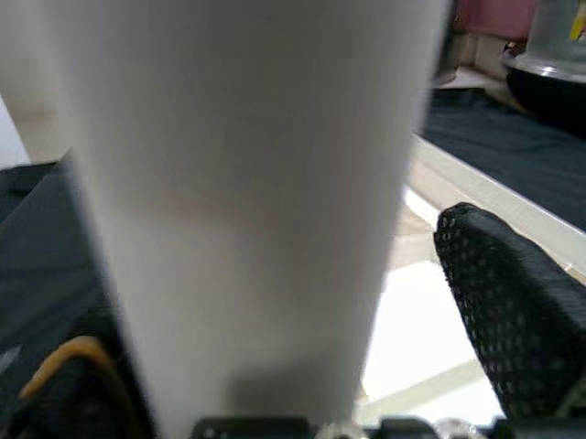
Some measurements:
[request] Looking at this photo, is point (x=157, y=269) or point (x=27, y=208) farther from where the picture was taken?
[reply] I think point (x=27, y=208).
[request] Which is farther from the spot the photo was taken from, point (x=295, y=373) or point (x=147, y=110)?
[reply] It would be point (x=295, y=373).
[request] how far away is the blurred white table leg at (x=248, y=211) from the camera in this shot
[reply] Roughly 56 millimetres.
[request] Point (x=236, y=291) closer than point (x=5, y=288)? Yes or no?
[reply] Yes.
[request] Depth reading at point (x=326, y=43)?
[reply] 46 millimetres.
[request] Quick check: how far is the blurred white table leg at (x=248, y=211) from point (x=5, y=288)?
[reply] Estimated: 314 millimetres.
